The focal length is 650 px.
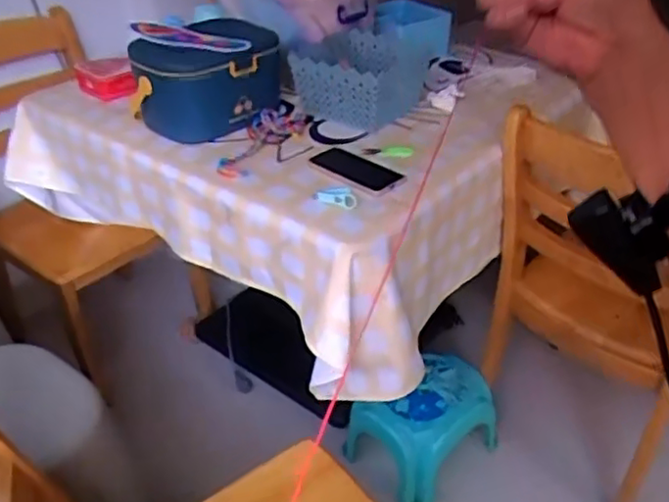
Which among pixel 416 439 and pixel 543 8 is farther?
pixel 416 439

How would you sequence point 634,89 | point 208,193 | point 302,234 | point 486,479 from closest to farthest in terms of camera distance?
point 634,89
point 302,234
point 208,193
point 486,479

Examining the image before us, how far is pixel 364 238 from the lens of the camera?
3.293 ft

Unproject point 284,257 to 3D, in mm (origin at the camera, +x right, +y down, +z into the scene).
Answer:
(-82, 11, 1083)

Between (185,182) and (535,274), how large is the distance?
32.63 inches

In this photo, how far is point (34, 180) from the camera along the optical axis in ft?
4.762

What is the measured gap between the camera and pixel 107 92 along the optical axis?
1464mm

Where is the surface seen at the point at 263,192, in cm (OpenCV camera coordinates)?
(-11.6, -9.6, 107.6)

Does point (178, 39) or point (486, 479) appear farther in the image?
point (486, 479)

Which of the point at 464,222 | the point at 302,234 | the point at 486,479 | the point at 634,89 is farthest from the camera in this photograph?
the point at 486,479

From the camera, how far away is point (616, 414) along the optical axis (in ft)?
5.506

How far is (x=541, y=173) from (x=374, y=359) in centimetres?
62.2

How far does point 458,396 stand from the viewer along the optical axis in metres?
1.550

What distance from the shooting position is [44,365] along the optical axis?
1.046 m

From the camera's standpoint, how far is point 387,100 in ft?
4.309

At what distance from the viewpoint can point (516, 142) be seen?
4.223ft

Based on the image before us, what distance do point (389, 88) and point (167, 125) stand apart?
439 mm

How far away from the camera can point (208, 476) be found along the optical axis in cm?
157.0

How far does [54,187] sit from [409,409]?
94.7 cm

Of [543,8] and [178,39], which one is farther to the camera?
[178,39]

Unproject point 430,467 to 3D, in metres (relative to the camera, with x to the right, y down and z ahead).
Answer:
(0.221, 0.496, 1.499)

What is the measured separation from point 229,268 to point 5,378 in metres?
0.397
